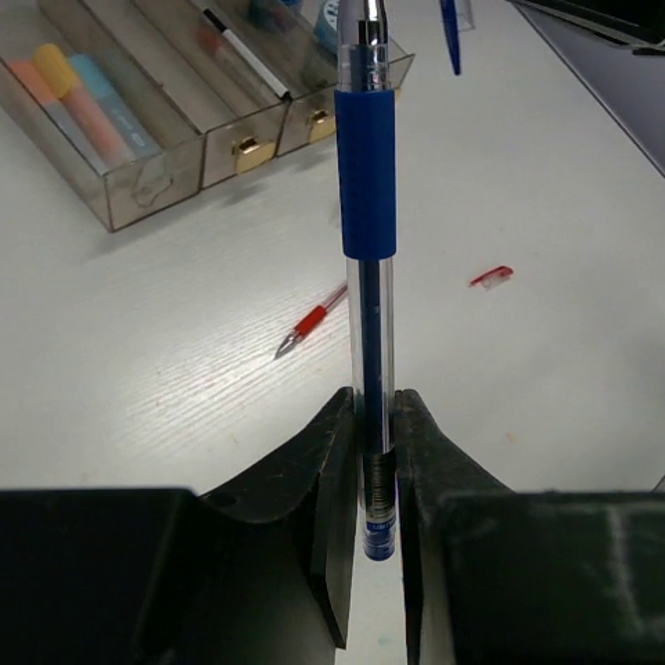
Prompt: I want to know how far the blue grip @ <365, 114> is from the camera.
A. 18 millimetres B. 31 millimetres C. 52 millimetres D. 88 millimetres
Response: D

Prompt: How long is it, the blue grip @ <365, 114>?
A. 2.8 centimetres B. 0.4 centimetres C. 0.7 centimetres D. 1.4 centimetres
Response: A

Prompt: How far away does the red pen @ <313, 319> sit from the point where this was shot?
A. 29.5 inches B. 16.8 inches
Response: B

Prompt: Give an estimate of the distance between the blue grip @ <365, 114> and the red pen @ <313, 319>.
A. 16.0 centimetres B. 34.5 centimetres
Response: B

